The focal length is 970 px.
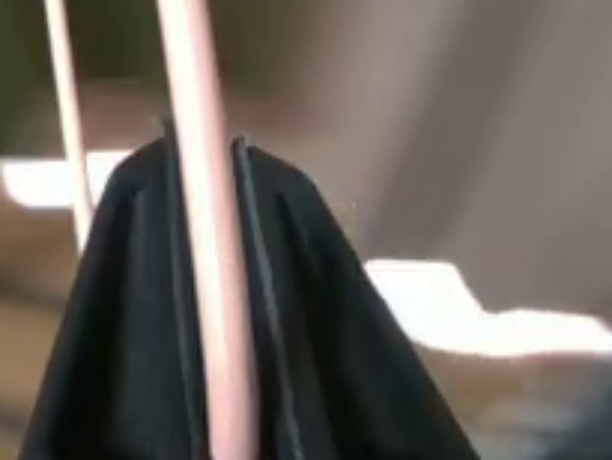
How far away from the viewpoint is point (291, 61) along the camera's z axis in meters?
1.028

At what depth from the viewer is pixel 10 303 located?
3.472 feet

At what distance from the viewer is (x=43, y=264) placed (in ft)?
3.576

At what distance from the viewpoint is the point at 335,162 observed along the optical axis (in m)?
1.145
